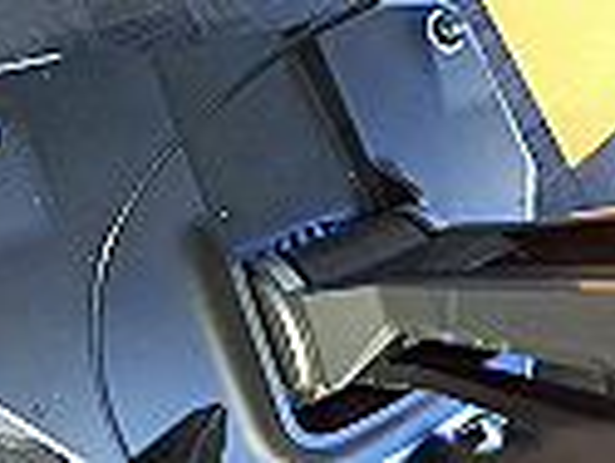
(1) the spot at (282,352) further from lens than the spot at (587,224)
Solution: Yes
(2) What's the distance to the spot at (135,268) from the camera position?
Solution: About 37.8 centimeters from the camera.
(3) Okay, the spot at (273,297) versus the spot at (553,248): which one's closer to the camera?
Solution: The nearer one is the spot at (553,248).
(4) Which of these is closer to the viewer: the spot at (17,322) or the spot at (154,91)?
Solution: The spot at (17,322) is closer.
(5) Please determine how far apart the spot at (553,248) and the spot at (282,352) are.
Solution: roughly 20.9 centimeters
